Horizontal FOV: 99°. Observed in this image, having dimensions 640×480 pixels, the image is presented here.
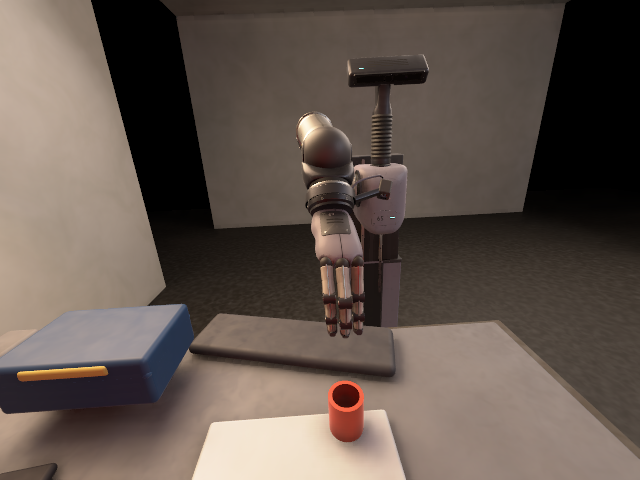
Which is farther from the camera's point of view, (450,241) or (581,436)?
(450,241)

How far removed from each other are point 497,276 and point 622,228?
2759mm

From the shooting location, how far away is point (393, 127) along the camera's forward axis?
4278 millimetres

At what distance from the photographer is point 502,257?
10.087ft

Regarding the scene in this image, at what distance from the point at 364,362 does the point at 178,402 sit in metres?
0.343

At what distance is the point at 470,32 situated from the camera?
12.807ft

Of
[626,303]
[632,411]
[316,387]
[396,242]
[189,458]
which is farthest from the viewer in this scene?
[626,303]

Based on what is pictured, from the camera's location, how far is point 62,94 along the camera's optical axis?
5.617 ft

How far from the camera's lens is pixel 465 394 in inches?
18.78

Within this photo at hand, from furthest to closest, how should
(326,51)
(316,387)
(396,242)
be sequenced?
(326,51)
(396,242)
(316,387)

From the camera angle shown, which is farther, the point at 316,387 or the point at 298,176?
the point at 298,176

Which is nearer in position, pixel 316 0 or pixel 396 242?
pixel 396 242

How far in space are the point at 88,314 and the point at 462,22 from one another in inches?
206.34

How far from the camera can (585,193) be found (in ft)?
19.717

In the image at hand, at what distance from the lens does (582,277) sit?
257.6 centimetres

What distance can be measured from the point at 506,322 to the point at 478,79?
3813mm

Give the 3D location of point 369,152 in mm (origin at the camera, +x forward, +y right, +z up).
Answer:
(4386, 794, 1403)

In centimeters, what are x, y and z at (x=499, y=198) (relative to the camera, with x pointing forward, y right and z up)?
(474.0, 311.2, 71.9)

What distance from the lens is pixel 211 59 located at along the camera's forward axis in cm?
386.7

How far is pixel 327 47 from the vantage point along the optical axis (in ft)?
12.742

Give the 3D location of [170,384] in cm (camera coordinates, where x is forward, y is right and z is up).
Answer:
(52.6, -28.7, -27.8)

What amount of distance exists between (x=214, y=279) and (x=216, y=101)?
9.050 feet

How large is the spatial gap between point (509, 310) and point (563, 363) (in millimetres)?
547
